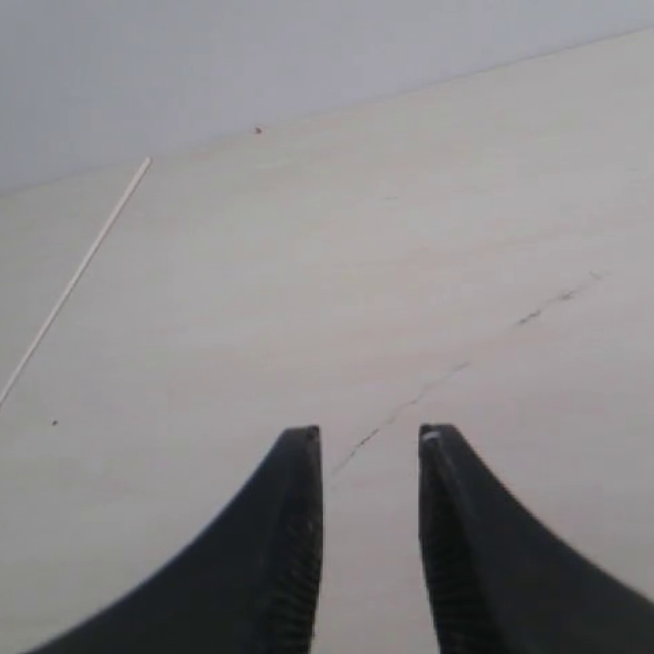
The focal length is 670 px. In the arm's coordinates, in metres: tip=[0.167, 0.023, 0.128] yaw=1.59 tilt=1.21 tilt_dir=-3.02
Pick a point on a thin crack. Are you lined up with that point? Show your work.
Thin crack: at (473, 363)
Spot straight below the gripper: below the picture
Offset right in the picture ≈ 0.013 m
Offset up in the picture ≈ 0.172 m
Picture right, in the arm's axes = (cos(yaw), sin(yaw)) = (cos(1.59), sin(1.59)) = (-0.019, 1.000)
Picture up, in the arm's axes = (-sin(yaw), cos(yaw)) = (-1.000, -0.019)
Move = offset right × picture right + offset up × picture up = 0.013 × (-0.019, 1.000) + 0.172 × (-1.000, -0.019) = (-0.172, 0.010) m
Goal = tip + move = (0.167, 0.023) + (-0.172, 0.010) = (-0.005, 0.033) m
Length of the move = √((-0.172)² + 0.010²) = 0.172 m
Lined up (within 0.02 m)? 0.172 ≥ 0.02, so no
